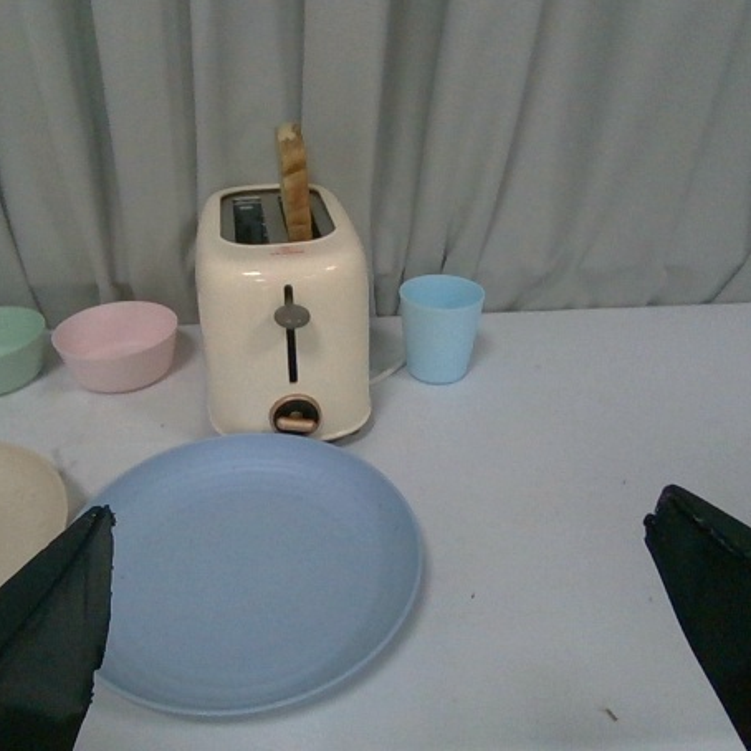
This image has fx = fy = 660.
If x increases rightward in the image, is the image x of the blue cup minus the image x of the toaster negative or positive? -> Positive.
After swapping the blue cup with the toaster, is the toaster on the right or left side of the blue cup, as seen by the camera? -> Right.
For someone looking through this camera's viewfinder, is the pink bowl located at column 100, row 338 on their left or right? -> Left.
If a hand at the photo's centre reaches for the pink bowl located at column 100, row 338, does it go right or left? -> Left.
